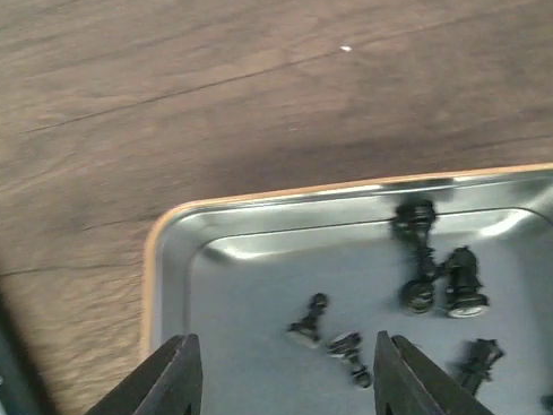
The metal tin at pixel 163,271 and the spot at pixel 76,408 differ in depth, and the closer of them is the metal tin at pixel 163,271.
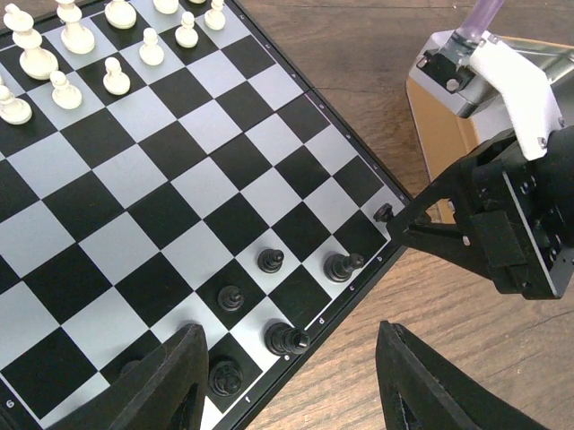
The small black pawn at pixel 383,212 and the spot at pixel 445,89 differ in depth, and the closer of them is the spot at pixel 445,89.
